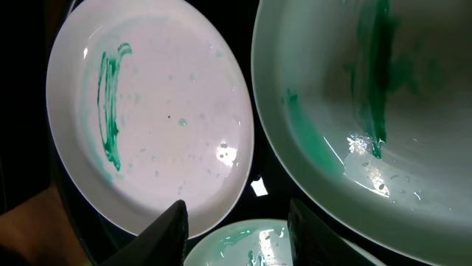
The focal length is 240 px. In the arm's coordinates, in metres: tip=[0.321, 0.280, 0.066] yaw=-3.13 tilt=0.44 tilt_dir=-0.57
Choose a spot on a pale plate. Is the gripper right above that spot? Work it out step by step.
Pale plate: at (397, 196)
Spot straight below the gripper: (271, 168)
Offset right in the picture ≈ 0.070 m
Offset up in the picture ≈ -0.006 m
Picture right, in the arm's axes = (cos(yaw), sin(yaw)) = (cos(-3.13), sin(-3.13)) = (-1.000, -0.012)
Picture up, in the arm's axes = (-sin(yaw), cos(yaw)) = (0.012, -1.000)
Move = offset right × picture right + offset up × picture up = 0.070 × (-1.000, -0.012) + (-0.006) × (0.012, -1.000) = (-0.070, 0.005) m
New position = tip + move = (0.321, 0.280) + (-0.070, 0.005) = (0.251, 0.285) m
Distance to move = √((-0.070)² + 0.005²) = 0.070 m
Lined up (within 0.02 m)? 0.070 ≥ 0.02, so no
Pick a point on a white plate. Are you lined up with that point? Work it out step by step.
White plate: at (166, 152)
Spot straight below the gripper: (271, 168)
Offset right in the picture ≈ -0.083 m
Offset up in the picture ≈ 0.000 m
Picture right, in the arm's axes = (cos(yaw), sin(yaw)) = (cos(-3.13), sin(-3.13)) = (-1.000, -0.012)
Picture up, in the arm's axes = (-sin(yaw), cos(yaw)) = (0.012, -1.000)
Move = offset right × picture right + offset up × picture up = -0.083 × (-1.000, -0.012) + 0.000 × (0.012, -1.000) = (0.083, 0.001) m
New position = tip + move = (0.321, 0.280) + (0.083, 0.001) = (0.404, 0.281) m
Distance to move = √(0.083² + 0.001²) = 0.083 m
Lined up (within 0.02 m)? 0.083 ≥ 0.02, so no
